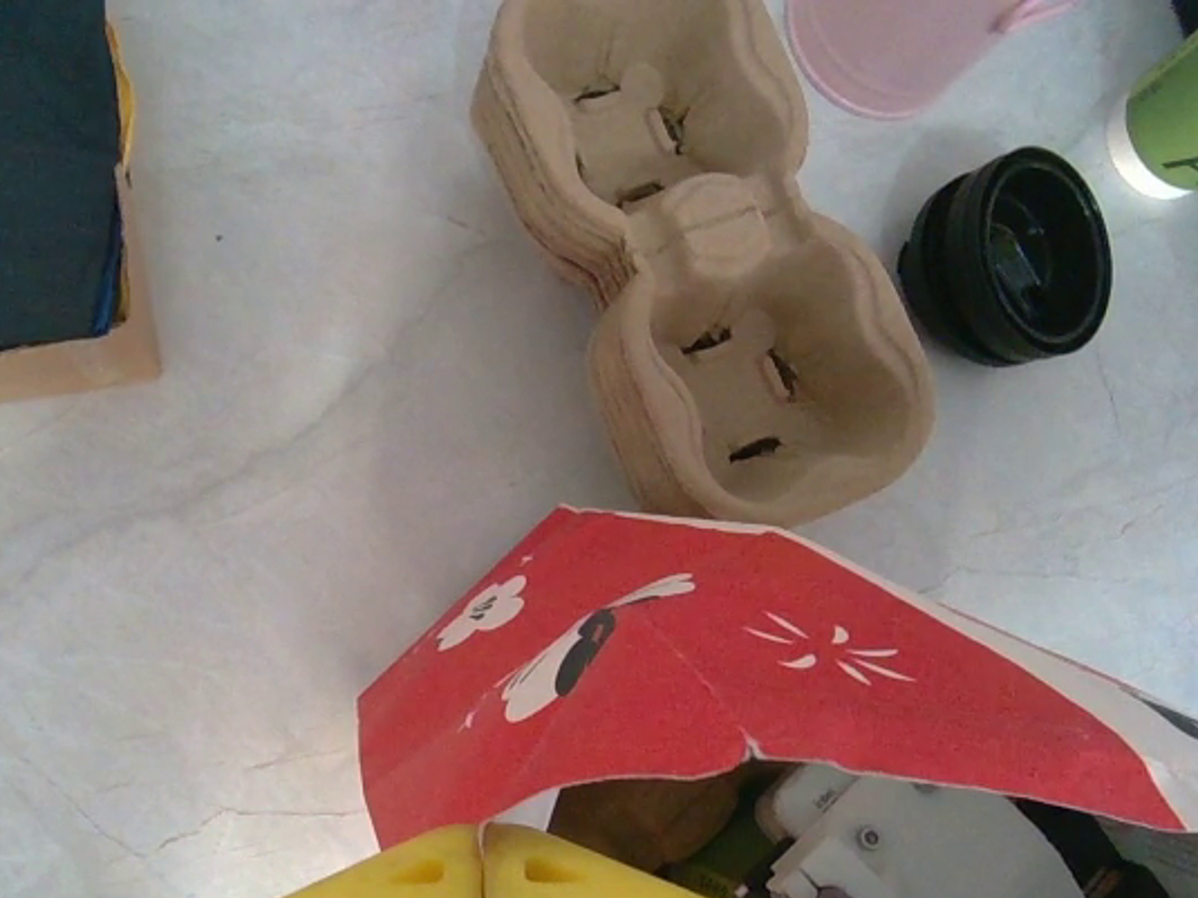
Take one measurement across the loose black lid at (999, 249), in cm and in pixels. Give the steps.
Physical span ≈ 8.7 cm
Edge pixels: (963, 176), (1053, 356)
Apparent span = √((1053 − 963)² + (356 − 176)²) = 201 px
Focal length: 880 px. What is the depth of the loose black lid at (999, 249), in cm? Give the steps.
Depth = focal length × physical span / apparent span = 880 × 8.7 / 201 = 38.1 cm
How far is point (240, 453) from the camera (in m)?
0.351
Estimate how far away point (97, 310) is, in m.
0.290
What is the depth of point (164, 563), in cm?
34.1
